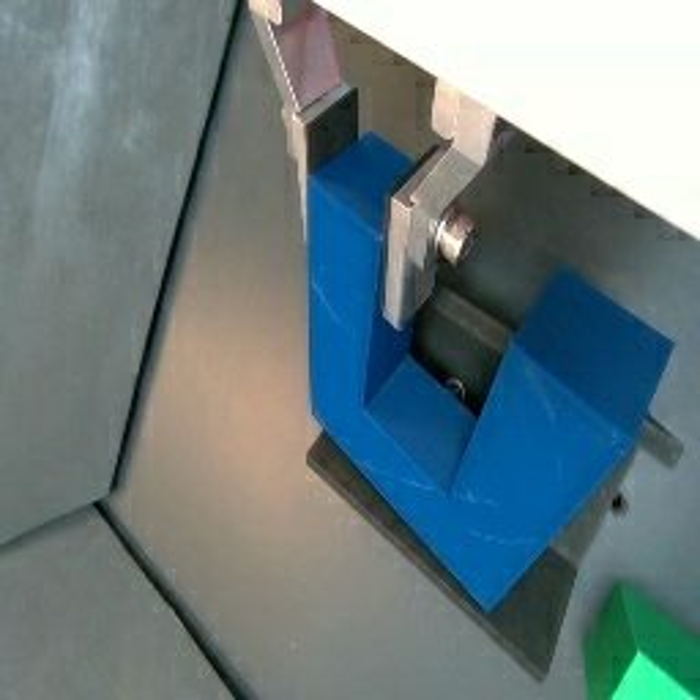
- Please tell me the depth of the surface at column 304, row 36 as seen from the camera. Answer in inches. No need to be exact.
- 5 inches.
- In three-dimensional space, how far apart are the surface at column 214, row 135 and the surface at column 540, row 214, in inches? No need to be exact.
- My estimate is 8 inches.
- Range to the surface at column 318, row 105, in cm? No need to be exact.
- Somewhere near 13 centimetres.
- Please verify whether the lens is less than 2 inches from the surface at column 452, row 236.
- No
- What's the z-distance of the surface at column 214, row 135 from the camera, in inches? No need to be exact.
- The camera is 11 inches from the surface at column 214, row 135.
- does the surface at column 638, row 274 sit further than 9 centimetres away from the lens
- Yes
